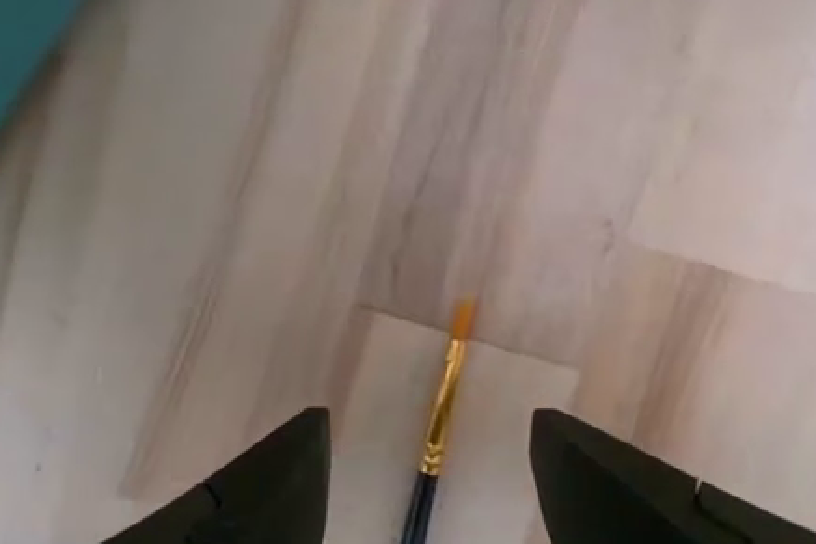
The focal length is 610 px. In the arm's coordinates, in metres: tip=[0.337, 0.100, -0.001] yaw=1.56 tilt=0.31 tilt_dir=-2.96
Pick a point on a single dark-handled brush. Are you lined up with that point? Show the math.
Single dark-handled brush: at (427, 483)
Spot straight below the gripper: (434, 433)
Offset right in the image ≈ -0.002 m
Offset up in the image ≈ -0.010 m
Image right, in the arm's axes = (cos(yaw), sin(yaw)) = (cos(1.56), sin(1.56)) = (0.011, 1.000)
Image up, in the arm's axes = (-sin(yaw), cos(yaw)) = (-1.000, 0.011)
Move = offset right * image right + offset up * image up = -0.002 * (0.011, 1.000) + (-0.010) * (-1.000, 0.011) = (0.010, -0.002) m
New position = tip + move = (0.337, 0.100) + (0.010, -0.002) = (0.347, 0.098) m
Length of the move = sqrt(0.010^2 + (-0.002)^2) = 0.010 m
Lined up (within 0.02 m)? 0.010 < 0.02, so yes
